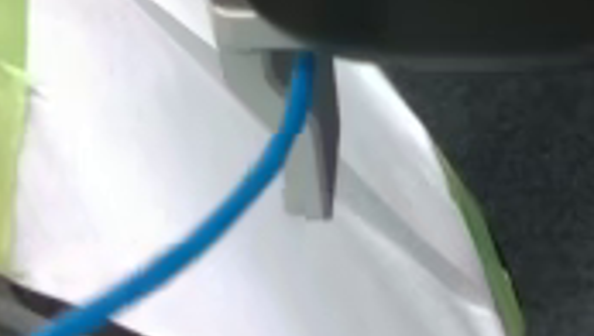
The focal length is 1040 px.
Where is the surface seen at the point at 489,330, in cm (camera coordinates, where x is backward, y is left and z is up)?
(-64.0, -11.9, -10.2)

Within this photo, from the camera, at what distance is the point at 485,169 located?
76.7cm

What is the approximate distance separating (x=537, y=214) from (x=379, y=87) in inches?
5.87

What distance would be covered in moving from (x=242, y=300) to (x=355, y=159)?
228mm

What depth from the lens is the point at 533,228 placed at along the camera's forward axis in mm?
727

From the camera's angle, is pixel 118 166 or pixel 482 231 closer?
pixel 118 166

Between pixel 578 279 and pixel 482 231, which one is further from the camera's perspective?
pixel 482 231

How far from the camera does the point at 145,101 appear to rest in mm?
438

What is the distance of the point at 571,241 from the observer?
0.690 metres

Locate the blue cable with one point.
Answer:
(221,210)

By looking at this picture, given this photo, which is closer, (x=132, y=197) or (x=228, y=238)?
(x=132, y=197)

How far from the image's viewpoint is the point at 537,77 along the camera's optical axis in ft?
2.474

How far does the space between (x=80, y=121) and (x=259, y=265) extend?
9.5 cm

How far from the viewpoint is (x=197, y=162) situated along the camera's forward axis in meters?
0.445

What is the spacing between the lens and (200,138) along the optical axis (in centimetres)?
46.2

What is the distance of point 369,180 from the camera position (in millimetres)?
611

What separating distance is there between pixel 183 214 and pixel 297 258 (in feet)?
0.264

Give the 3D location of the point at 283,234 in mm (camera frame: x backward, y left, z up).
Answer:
(-475, 6, -30)
